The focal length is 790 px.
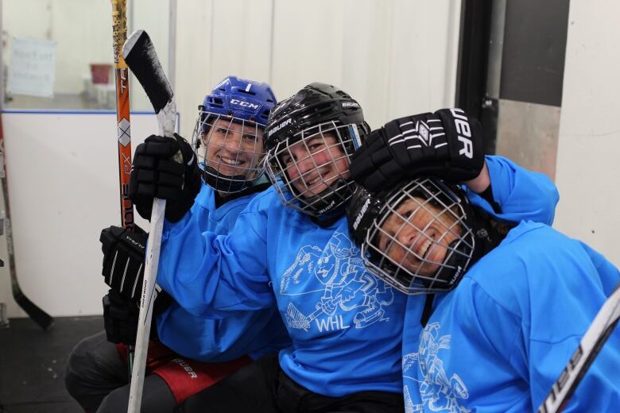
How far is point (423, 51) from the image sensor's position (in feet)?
13.4

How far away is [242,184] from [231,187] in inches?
1.1

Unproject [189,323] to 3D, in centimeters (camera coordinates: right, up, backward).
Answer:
(-30, -29, -199)

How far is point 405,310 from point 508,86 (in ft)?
7.77

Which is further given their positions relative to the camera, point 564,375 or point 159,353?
point 159,353

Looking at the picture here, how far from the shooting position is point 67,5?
412 centimetres

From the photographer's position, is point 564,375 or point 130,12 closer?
point 564,375

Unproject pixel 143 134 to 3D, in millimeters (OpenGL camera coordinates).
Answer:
(-828, 358, -3943)

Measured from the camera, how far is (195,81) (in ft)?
16.6

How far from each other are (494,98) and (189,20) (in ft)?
6.93

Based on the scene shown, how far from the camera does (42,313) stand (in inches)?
152

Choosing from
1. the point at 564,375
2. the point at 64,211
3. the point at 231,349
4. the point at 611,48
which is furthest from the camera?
the point at 64,211

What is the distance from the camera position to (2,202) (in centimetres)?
381

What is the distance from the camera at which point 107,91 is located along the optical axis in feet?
13.7

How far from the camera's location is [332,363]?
167 cm

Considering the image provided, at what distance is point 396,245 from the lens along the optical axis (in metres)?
1.41

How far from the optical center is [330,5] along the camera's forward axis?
4.55 meters

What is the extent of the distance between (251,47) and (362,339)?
3.43m

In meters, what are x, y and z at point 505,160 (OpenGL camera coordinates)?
(0.39, 0.09, -1.60)

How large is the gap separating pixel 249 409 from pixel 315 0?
3.24 m

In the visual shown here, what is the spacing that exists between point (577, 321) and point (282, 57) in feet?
12.2

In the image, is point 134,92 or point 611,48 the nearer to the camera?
point 611,48

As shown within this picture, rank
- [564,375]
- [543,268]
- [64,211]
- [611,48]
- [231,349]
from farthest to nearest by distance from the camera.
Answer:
[64,211], [611,48], [231,349], [543,268], [564,375]
